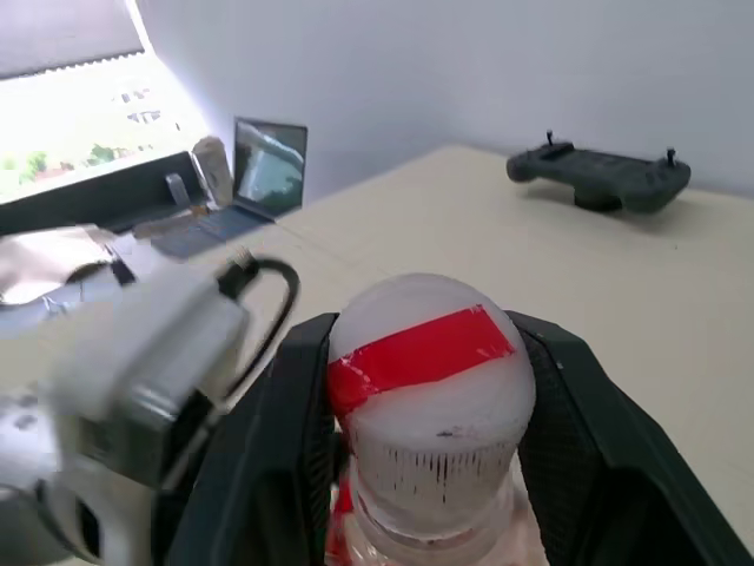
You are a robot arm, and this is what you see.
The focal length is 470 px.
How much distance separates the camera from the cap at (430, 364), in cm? 7.2
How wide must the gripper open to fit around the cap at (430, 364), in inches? 1.2
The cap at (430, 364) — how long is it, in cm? 4.8
